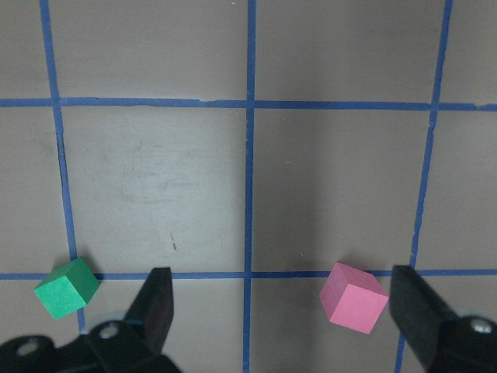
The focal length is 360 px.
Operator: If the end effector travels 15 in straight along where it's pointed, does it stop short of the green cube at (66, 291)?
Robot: Nope.
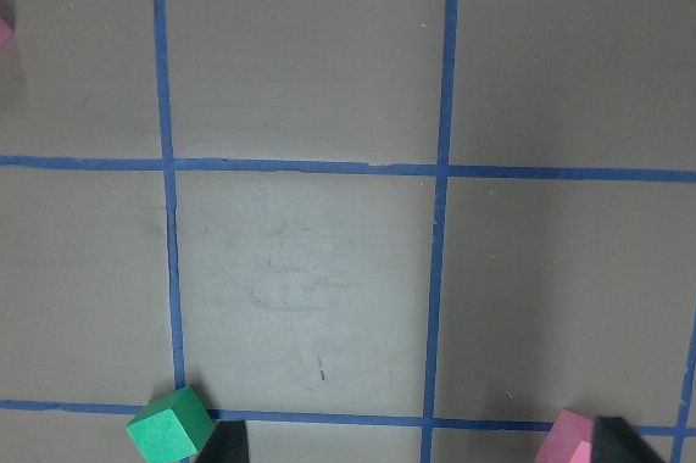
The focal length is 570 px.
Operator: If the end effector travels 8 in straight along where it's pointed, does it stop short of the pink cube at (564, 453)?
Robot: Yep.
